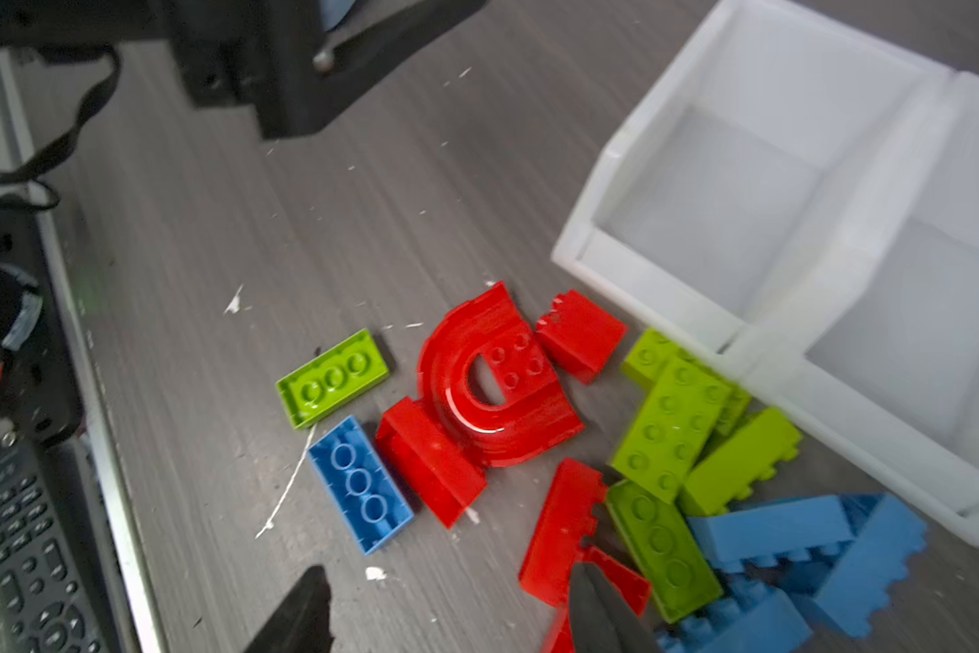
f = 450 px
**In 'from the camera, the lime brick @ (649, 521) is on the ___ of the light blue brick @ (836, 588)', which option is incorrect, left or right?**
right

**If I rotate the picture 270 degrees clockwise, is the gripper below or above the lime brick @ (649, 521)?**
below

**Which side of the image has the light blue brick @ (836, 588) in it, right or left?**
right

